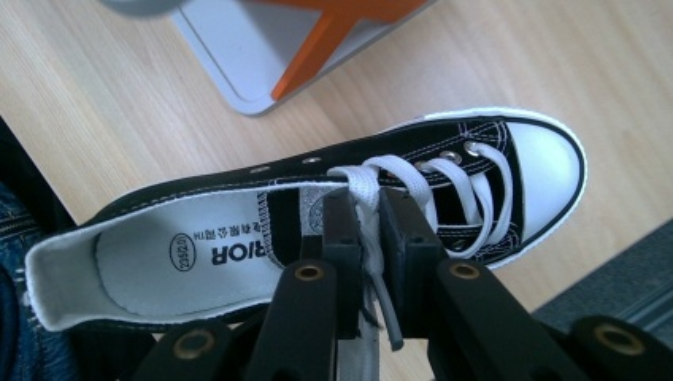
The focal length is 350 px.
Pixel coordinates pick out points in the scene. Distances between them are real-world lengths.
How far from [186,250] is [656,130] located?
0.354 meters

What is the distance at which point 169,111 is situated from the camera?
273mm

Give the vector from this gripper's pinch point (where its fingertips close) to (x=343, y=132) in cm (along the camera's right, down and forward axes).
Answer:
(-0.3, -5.2, 16.2)

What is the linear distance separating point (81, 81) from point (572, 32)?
1.290 ft

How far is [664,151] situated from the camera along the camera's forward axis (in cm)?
27.5

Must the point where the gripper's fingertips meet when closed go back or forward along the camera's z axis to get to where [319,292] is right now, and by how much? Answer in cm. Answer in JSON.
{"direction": "back", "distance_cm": 4.9}

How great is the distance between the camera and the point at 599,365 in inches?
1.99

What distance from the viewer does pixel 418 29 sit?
10.76 inches

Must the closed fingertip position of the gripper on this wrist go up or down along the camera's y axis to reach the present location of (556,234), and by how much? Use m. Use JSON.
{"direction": "down", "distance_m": 0.029}

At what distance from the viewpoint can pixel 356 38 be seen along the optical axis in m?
0.265

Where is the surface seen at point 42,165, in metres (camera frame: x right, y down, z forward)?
(-0.234, -0.019, 0.273)

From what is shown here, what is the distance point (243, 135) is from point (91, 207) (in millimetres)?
135

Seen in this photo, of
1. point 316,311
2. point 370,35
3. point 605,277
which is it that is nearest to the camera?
point 316,311

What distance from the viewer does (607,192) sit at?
0.276m

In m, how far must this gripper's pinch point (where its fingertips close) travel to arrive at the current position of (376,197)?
0.007

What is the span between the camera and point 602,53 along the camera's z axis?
27.4 cm

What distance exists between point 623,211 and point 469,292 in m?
0.296

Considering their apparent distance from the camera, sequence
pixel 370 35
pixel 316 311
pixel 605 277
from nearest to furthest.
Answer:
pixel 316 311 < pixel 370 35 < pixel 605 277

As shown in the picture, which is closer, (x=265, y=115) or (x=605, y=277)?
(x=265, y=115)

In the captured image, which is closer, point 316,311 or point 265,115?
point 316,311

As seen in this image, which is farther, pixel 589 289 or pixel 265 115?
pixel 589 289

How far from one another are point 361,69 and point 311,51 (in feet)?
0.221

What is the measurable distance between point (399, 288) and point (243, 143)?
0.728 ft

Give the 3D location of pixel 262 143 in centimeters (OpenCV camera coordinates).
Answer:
(-5.8, -3.7, 27.4)

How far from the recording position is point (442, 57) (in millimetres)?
274

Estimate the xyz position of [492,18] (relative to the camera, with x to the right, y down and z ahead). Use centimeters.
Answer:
(12.5, -13.7, 27.3)

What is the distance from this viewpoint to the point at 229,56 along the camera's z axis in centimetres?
26.3
